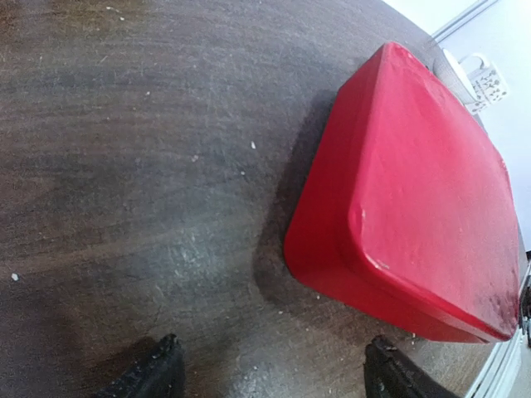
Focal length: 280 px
Prompt: what's the in-plane offset to the red box at (415, 191) from the tool tip's line
Response: right: 70 millimeters, then up: 41 millimeters

Prompt: Give the depth of the red box at (415, 191) relative to the camera.
Response: 128 millimeters

